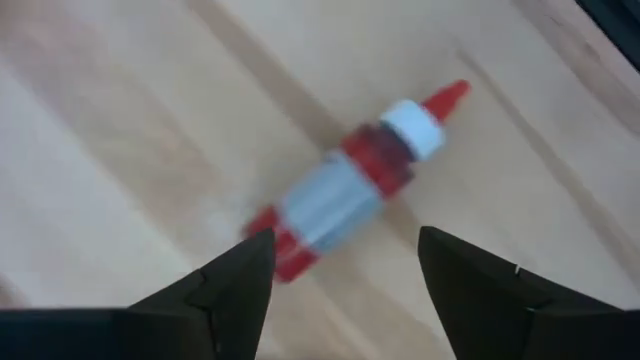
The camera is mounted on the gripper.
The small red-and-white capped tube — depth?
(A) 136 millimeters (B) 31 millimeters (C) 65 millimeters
(A)
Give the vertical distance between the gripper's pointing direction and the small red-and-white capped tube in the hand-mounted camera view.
8 millimeters up.
